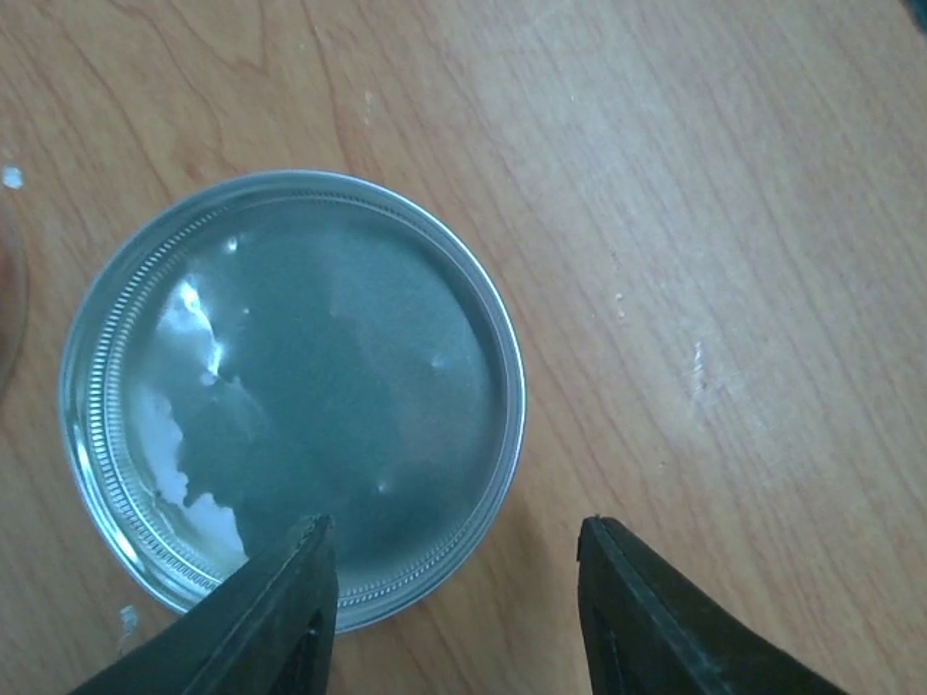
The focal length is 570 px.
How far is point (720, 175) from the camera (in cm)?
11.9
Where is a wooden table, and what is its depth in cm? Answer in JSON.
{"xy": [724, 217], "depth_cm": 11.9}
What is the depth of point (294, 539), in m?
0.08
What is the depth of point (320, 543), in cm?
8.4
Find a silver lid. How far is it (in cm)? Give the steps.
Location: (288, 398)
Opposite edges: (60, 368), (525, 425)
Size in the image = √((525 − 60)² + (425 − 368)²) = 468 px
Actual size ≈ 9.6 cm
Depth = focal length × actual size / size in the image = 570 × 9.6 / 468 = 11.7 cm
